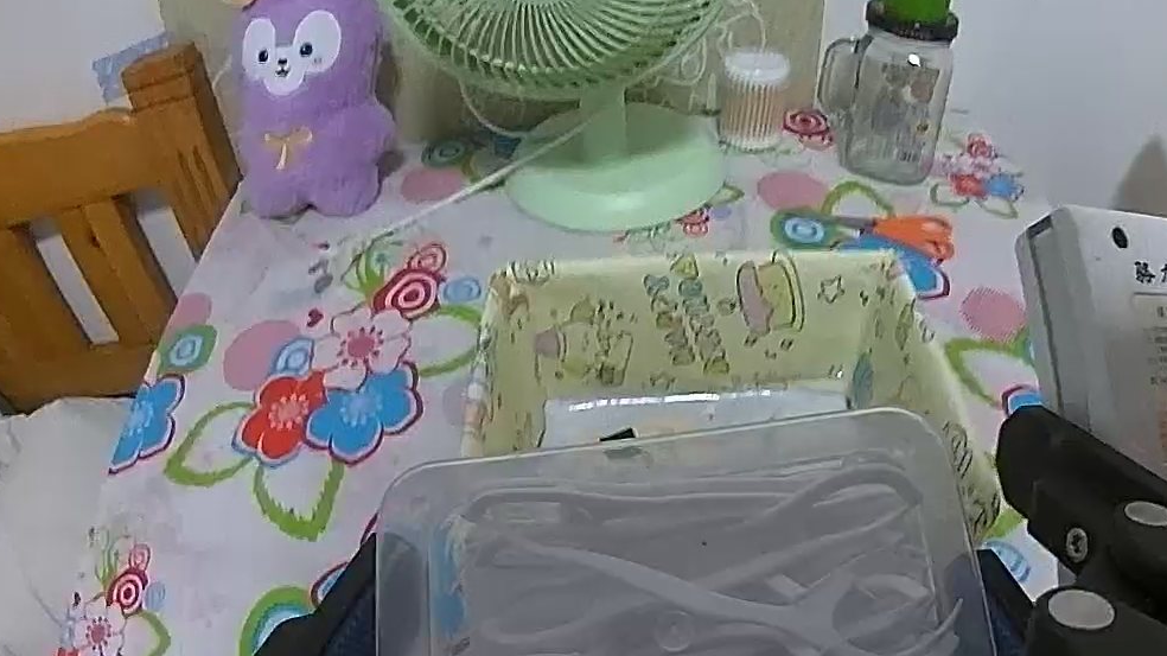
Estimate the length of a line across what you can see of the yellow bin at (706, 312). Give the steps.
Real size ≈ 20.5 cm
Edges: (480, 322), (963, 401)
Size in pixels = √((963 − 480)² + (401 − 322)²) = 489 px
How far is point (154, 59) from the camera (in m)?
0.47
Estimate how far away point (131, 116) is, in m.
0.50
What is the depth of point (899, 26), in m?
0.47
